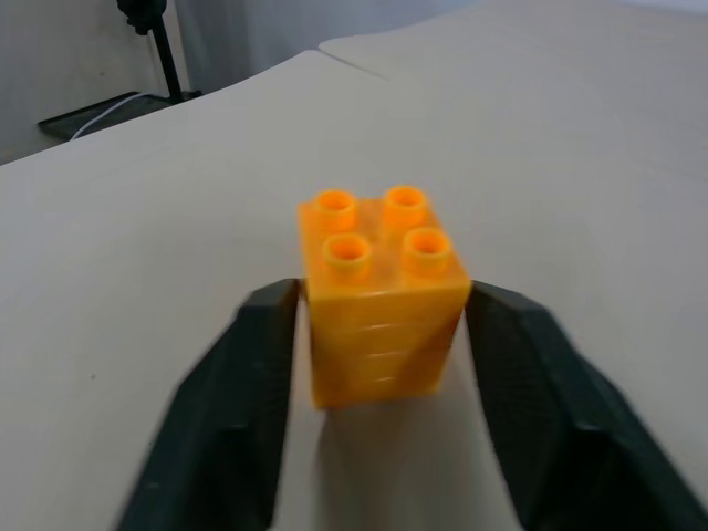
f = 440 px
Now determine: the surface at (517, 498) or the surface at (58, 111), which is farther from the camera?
surface at (58, 111)
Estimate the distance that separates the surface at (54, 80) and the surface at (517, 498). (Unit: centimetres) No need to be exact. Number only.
104
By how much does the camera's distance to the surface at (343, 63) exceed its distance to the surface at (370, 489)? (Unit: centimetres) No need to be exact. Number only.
22
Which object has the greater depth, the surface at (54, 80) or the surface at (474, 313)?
surface at (54, 80)
